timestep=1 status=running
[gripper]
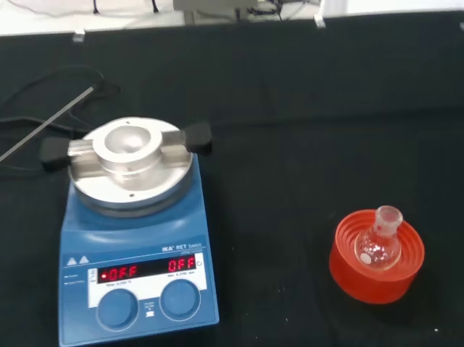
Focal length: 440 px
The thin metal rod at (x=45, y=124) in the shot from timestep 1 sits 70.8 cm from the camera.
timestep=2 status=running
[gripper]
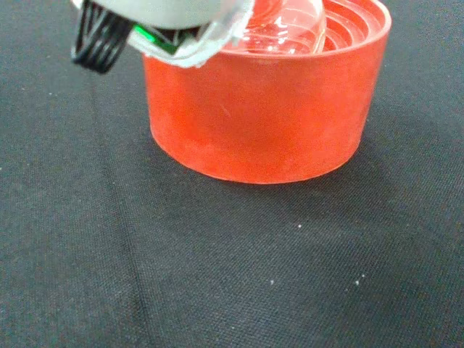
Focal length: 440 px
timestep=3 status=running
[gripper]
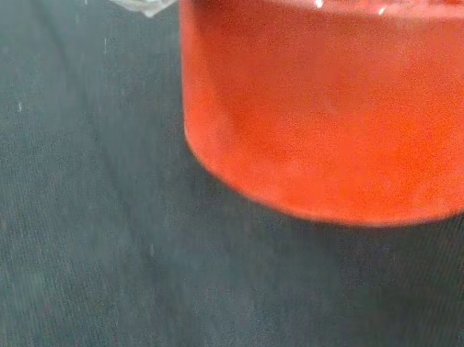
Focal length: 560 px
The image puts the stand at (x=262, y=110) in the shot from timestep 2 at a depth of 14.5 cm.
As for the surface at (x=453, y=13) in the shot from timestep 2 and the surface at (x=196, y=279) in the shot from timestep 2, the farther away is the surface at (x=453, y=13) in the shot from timestep 2.
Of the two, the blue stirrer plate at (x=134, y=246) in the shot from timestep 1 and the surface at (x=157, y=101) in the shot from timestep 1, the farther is the surface at (x=157, y=101) in the shot from timestep 1.
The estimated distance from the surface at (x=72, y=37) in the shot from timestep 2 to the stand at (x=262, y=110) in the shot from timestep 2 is 17.4 cm.
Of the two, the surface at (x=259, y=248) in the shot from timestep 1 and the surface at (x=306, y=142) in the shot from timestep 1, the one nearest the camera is the surface at (x=259, y=248) in the shot from timestep 1.
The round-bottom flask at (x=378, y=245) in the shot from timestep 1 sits 48.0 cm from the camera.
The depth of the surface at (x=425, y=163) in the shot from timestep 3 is 12.1 cm.
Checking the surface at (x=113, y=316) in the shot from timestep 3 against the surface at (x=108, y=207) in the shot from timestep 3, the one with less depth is the surface at (x=113, y=316) in the shot from timestep 3.
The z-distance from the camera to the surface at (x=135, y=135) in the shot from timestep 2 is 18.5 cm.
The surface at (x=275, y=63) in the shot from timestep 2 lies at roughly 13.5 cm from the camera.
